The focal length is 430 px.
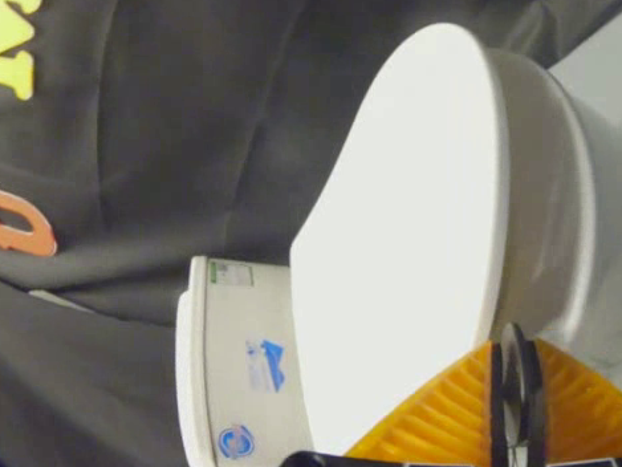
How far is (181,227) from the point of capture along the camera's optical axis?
1.328 meters

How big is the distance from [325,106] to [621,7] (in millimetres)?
721

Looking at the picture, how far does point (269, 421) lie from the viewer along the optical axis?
19.50 inches

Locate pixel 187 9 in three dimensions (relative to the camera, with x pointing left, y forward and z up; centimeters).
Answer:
(31.8, 75.5, 48.3)

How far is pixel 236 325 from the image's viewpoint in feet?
1.929

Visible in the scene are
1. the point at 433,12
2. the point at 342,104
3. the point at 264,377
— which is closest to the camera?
the point at 264,377

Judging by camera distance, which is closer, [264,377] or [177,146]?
[264,377]

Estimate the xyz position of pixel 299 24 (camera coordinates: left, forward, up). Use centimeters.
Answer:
(6.6, 80.6, 48.1)

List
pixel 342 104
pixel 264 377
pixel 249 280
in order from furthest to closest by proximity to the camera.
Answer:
pixel 342 104 > pixel 249 280 > pixel 264 377

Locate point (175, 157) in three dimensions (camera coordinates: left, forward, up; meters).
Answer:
(0.380, 1.090, 0.205)

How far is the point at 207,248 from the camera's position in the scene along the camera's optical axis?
56.28 inches

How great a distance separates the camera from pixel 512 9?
74.1 centimetres

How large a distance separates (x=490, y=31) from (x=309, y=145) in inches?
21.66

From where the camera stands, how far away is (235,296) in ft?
2.051

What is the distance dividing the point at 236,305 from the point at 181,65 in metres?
0.608

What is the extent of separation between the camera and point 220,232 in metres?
1.368

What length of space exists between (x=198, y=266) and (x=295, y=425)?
0.292 m

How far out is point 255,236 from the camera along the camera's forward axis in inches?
54.93

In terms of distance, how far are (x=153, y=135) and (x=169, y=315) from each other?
33.11 inches

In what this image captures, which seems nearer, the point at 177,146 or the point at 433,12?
the point at 433,12

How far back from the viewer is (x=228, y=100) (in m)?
0.960

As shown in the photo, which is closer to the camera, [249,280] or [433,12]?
[249,280]

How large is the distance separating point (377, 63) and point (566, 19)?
0.450 meters
